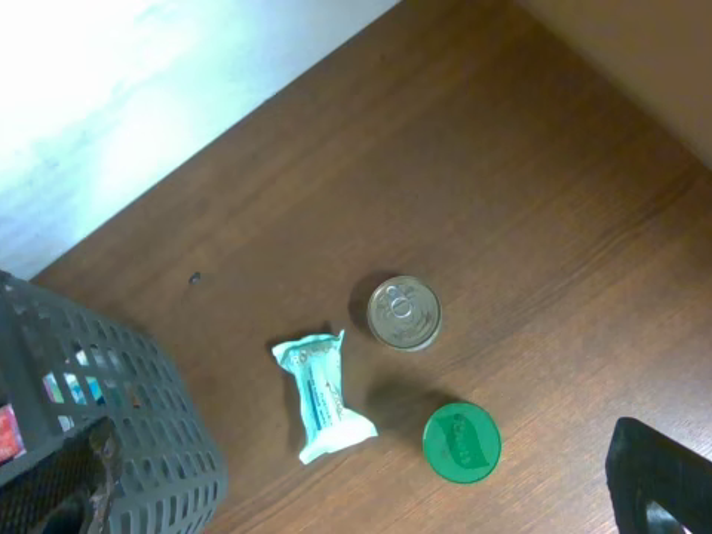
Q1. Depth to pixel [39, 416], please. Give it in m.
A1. 0.269

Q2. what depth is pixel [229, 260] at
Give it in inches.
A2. 22.9

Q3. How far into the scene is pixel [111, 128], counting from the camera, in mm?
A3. 528

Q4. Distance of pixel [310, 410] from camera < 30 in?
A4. yes

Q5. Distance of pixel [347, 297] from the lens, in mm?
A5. 541

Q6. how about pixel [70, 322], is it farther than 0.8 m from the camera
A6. no

